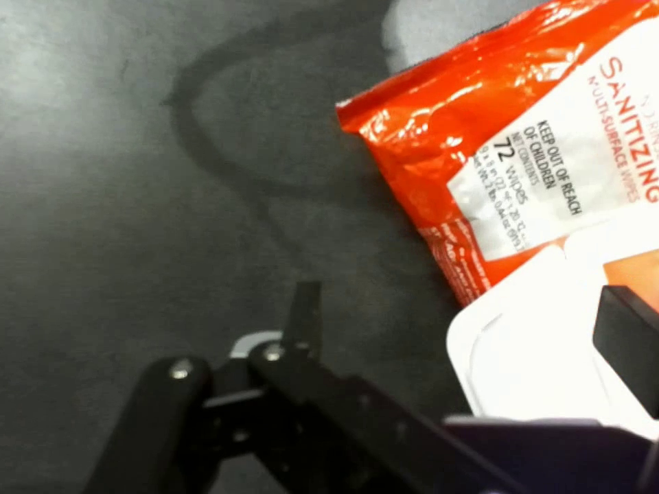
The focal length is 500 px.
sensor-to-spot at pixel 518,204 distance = 18.5 centimeters
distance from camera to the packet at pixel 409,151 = 18.3 centimeters
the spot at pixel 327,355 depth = 23.5 centimeters
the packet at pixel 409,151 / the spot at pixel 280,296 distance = 8.9 centimeters
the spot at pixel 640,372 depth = 12.9 centimeters
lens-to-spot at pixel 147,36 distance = 20.1 centimeters
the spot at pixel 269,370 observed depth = 10.8 centimeters
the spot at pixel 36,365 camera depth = 22.6 centimeters
